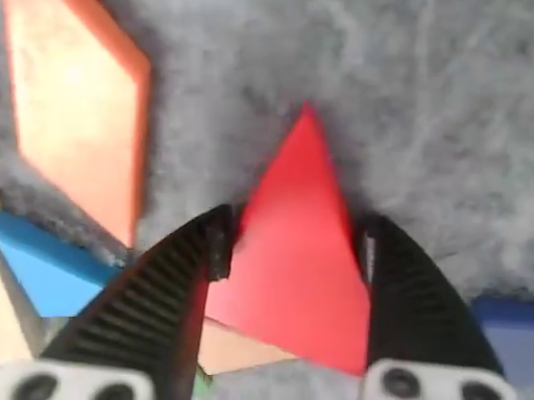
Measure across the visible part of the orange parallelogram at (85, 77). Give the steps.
Real span ≈ 2.9 cm
Endpoints: (11, 86), (149, 71)
Span in pixels = √((149 − 11)² + (86 − 71)²) = 139 px
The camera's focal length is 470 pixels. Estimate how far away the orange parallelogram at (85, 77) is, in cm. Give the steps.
Distance = focal length × real span / span in pixels = 470 × 2.9 / 139 = 9.8 cm
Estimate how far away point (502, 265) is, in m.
0.126
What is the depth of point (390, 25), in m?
0.095
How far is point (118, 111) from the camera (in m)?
0.099
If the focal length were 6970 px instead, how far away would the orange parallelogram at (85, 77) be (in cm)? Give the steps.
Distance = focal length × real span / span in pixels = 6970 × 2.9 / 139 = 145.4 cm
